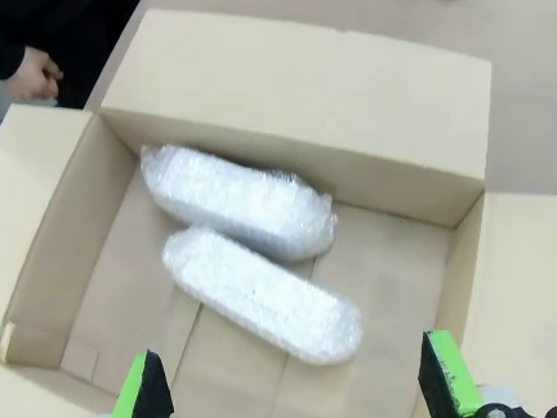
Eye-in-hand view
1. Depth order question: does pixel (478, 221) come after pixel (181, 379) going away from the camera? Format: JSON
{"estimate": false}
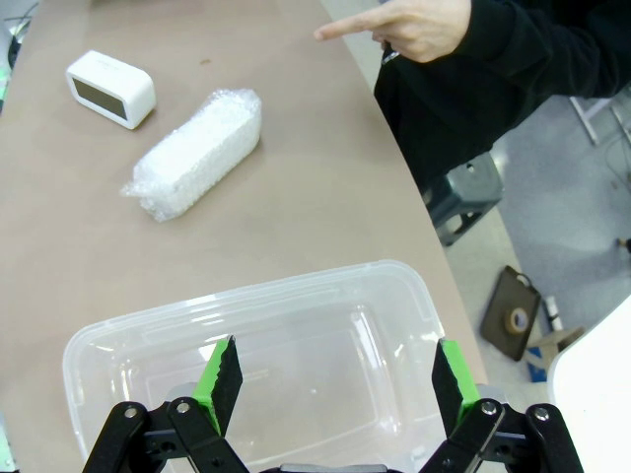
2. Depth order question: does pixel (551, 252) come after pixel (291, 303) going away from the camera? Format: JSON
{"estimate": true}
